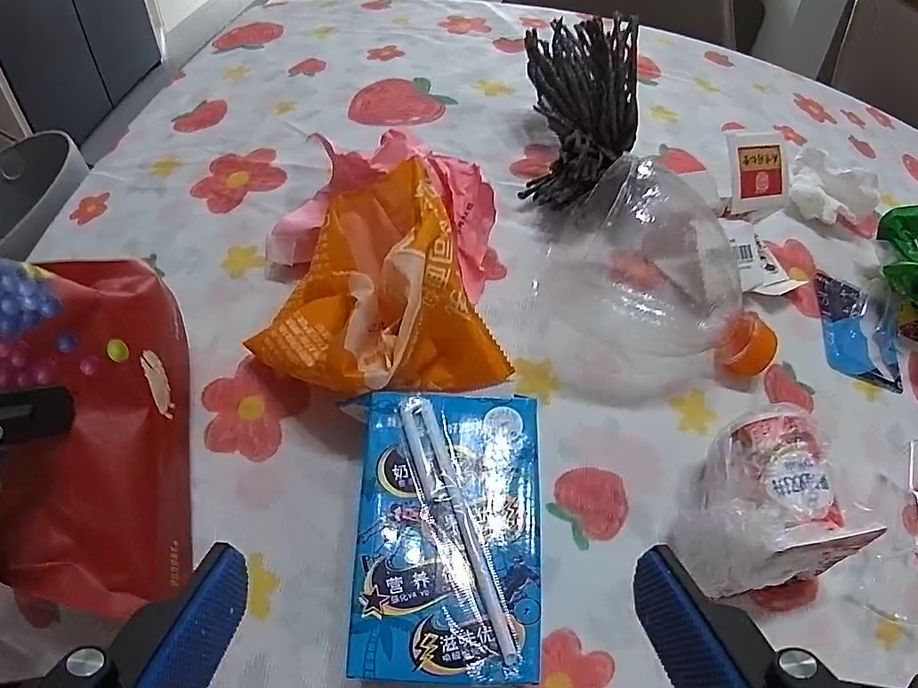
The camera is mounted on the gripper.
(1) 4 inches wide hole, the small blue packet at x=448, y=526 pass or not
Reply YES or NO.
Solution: YES
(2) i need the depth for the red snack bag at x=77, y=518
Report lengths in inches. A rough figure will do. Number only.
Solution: 7
